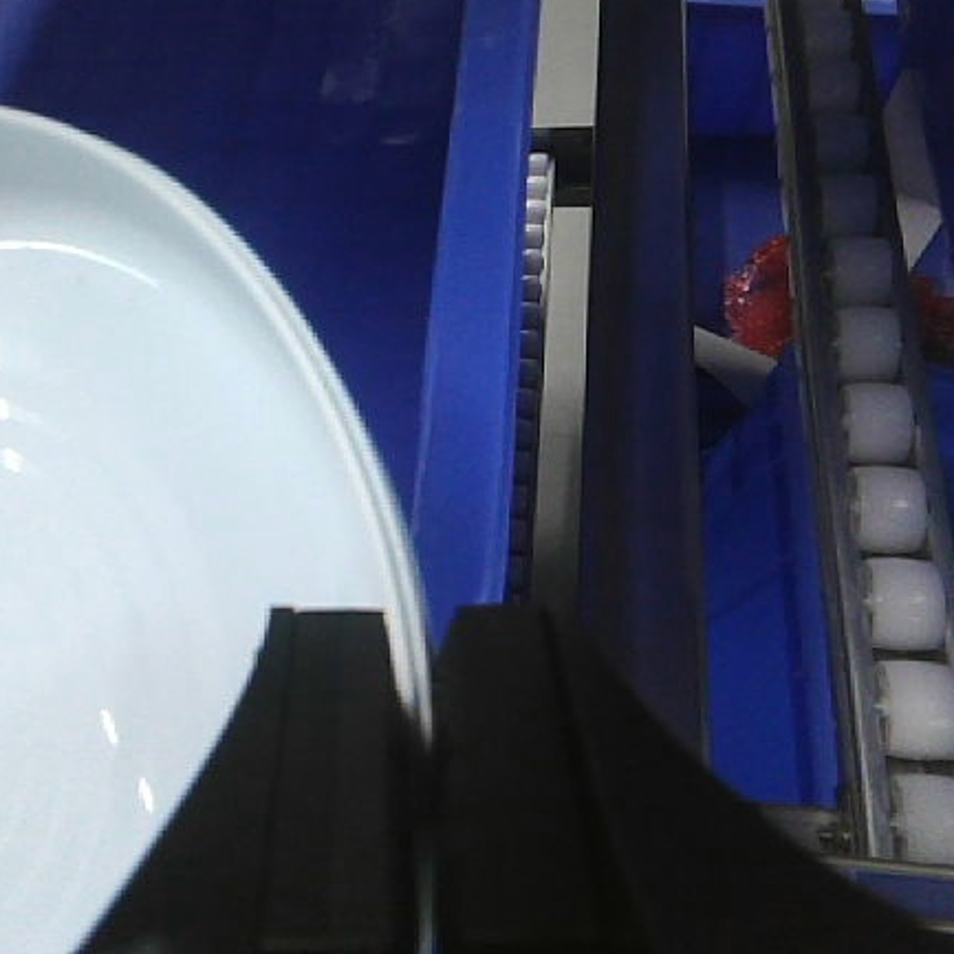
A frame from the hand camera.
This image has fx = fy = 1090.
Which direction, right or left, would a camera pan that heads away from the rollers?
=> left
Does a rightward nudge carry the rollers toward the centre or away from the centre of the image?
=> away from the centre
